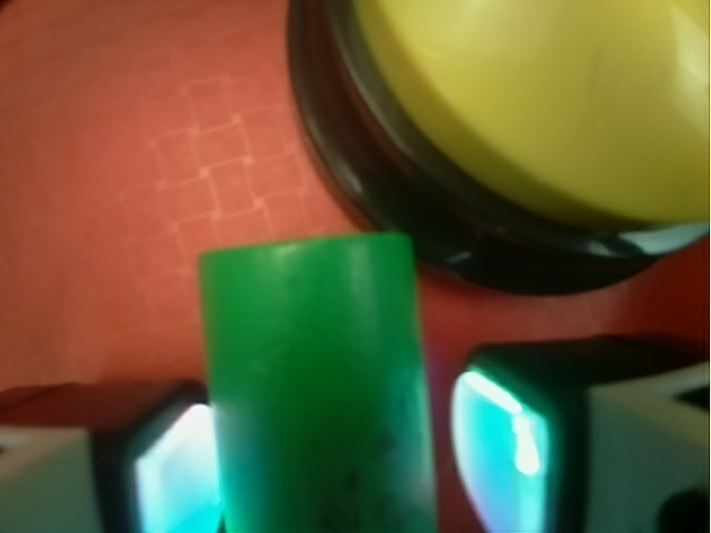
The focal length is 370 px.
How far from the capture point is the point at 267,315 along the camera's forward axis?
0.042 meters

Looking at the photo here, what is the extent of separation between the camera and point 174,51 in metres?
0.068

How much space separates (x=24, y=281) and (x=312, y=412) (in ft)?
0.207

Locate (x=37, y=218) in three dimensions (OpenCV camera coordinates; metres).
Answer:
(-0.057, -0.010, 0.066)

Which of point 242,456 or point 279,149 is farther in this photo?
point 279,149

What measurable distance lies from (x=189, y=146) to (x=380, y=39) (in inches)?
1.68

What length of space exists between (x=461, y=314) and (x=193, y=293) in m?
0.049

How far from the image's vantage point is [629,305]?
6.8 centimetres

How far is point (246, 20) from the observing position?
6.8 centimetres

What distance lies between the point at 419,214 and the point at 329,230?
0.019m

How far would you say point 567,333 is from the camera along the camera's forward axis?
2.66 inches

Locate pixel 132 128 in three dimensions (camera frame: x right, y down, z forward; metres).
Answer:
(-0.039, -0.027, 0.067)

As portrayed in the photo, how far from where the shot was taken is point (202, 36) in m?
0.068

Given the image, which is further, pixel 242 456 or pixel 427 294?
pixel 427 294

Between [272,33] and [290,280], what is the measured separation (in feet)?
0.178

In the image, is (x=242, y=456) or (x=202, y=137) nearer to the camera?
(x=242, y=456)

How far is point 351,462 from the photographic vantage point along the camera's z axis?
0.131 ft

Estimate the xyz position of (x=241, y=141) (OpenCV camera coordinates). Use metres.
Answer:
(-0.018, -0.024, 0.067)

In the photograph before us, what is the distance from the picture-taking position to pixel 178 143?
0.067 metres

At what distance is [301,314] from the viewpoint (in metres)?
0.041
